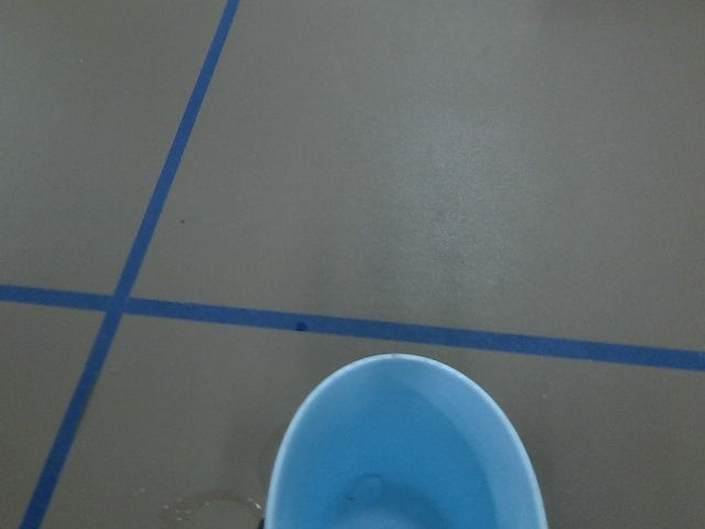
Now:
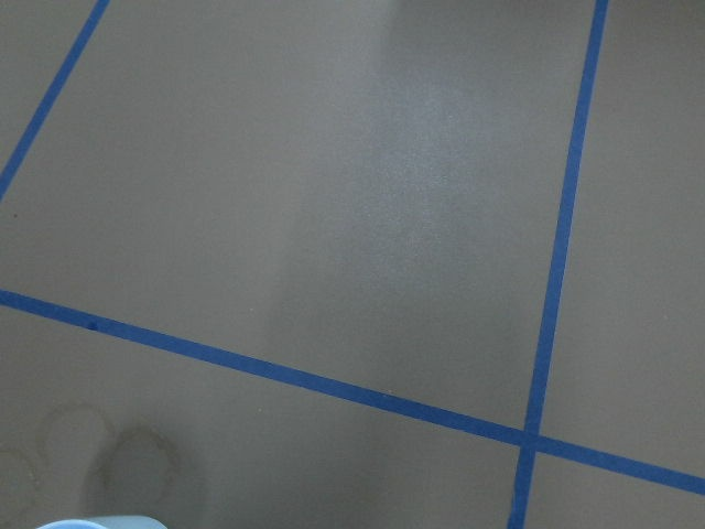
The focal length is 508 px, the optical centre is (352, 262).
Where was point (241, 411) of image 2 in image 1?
[520, 402]
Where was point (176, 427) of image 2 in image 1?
hidden
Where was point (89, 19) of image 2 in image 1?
[222, 25]
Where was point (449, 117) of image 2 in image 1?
[644, 48]
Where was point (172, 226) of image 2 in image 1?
[367, 203]
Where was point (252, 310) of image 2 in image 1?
[493, 279]
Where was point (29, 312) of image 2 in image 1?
[220, 322]
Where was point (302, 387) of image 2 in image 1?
[588, 360]
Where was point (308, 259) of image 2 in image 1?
[541, 213]
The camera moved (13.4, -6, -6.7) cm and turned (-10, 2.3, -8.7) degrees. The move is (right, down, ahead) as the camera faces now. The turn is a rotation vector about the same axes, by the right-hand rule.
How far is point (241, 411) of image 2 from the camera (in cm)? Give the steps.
In image 1: (520, 402)
Lens distortion: small
Corrected for the turn = (520, 402) rotated by (10, -2.3, 8.7) degrees = (477, 330)
Parallax in x = 477 - 241 = 236 px
Pixels from centre = 477 - 352 = 125 px
Depth = (focal length * move right - pixels from centre * move ahead) / parallax = (508 * 13.4 - 125 * (-6.7)) / 236 = (6807.2 - (-837.5)) / 236 = 7644.7 / 236 = 32.4 cm
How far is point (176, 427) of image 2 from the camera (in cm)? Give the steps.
In image 1: hidden, so can't triangulate
Depth by eye ≈ 32.0 cm
